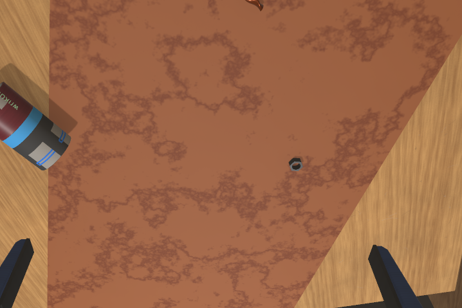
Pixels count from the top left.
forward gap from the fingertips along the approach axis to the battery seen at (21, 126) (millimetres) = 172
forward gap from the fingertips along the approach axis to the nut seen at (297, 166) (millimetres) = 206
forward gap from the fingertips along the approach axis to the spot at (256, 204) (millimetres) = 209
forward gap from the fingertips along the approach axis to the spot at (403, 84) (millimetres) = 210
the nut seen at (297, 166) left-right relation to gripper = right
